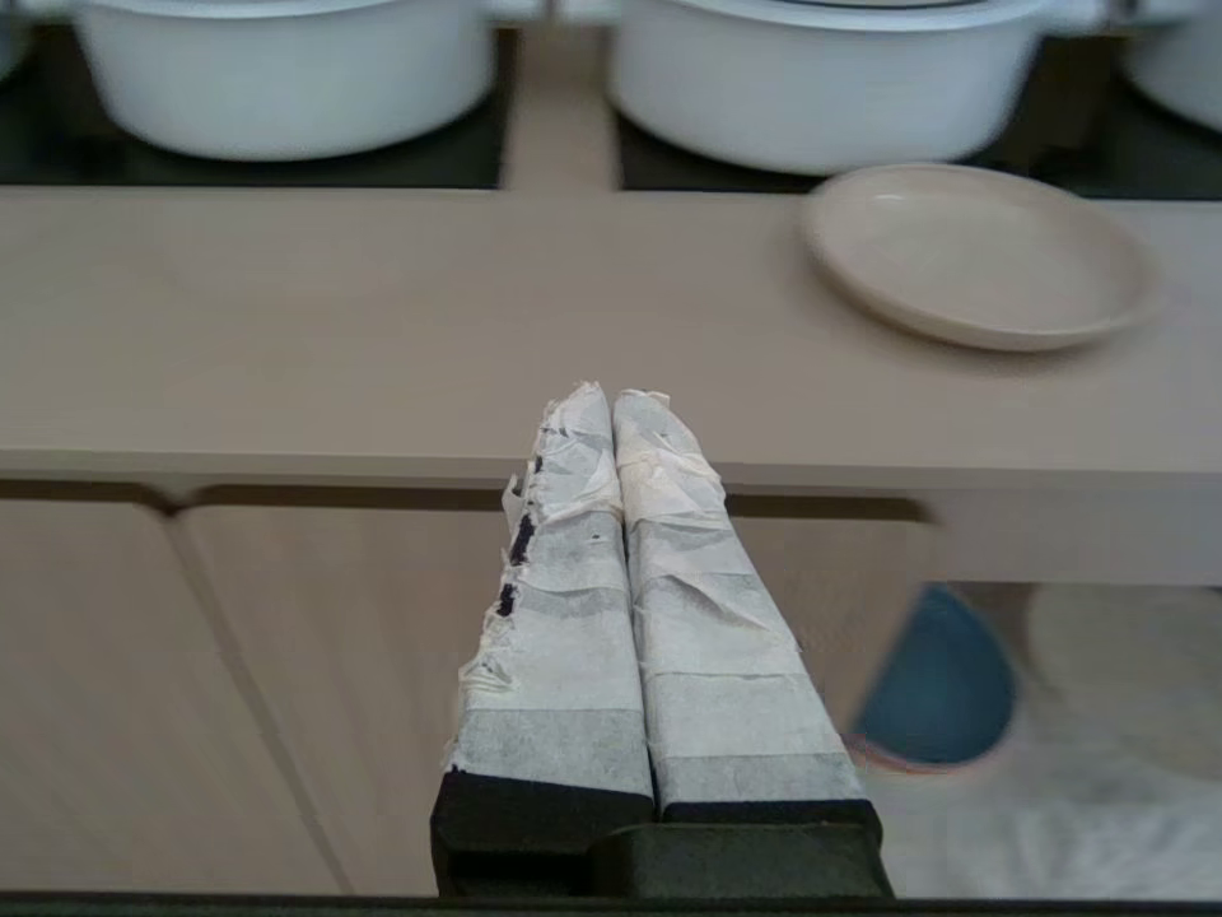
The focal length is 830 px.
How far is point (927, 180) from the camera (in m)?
0.55
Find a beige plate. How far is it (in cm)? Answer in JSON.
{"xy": [983, 259], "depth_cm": 50.7}
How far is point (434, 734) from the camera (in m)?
0.56
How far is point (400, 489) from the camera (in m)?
0.40
